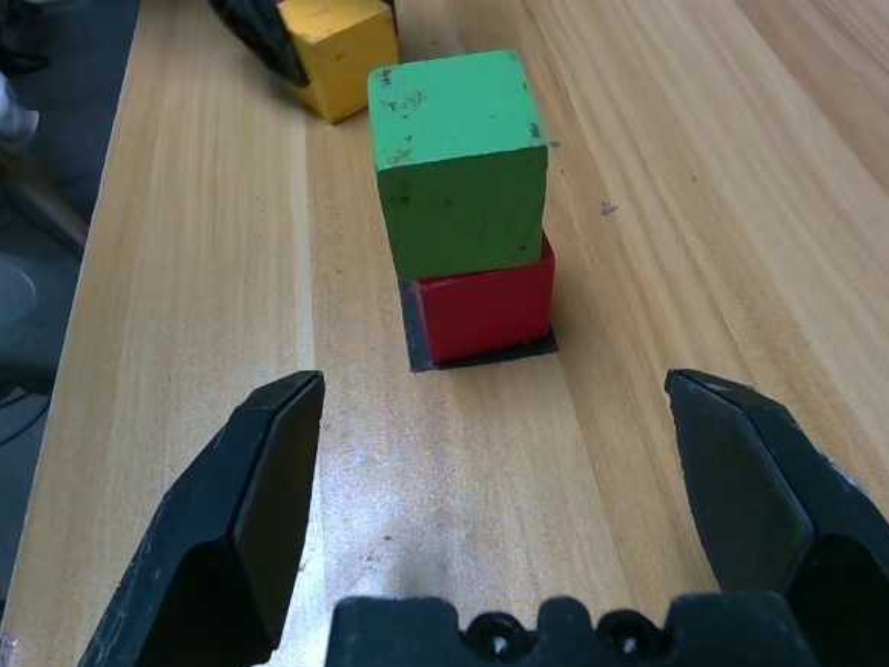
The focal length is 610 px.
Operator: Which of the yellow block at pixel [343, 37] or the red block at pixel [482, 311] has the larger y coordinate if y increases downward in the image?
Robot: The red block.
Operator: To line the red block at pixel [482, 311] up horizontally with the yellow block at pixel [343, 37] in the image, which way should it slide, left or right?
Robot: Left.
Operator: If a wiper moved rightward across the whole photo, which would it pass later, the yellow block at pixel [343, 37] or the red block at pixel [482, 311]?
Robot: The red block.
Operator: Would the lens need a longer focus distance for the yellow block at pixel [343, 37] than for the green block at pixel [459, 142]?
Robot: Yes.
Operator: If the camera moved only as far as the yellow block at pixel [343, 37] is away, would it still fall short of the green block at pixel [459, 142]?
Robot: No.
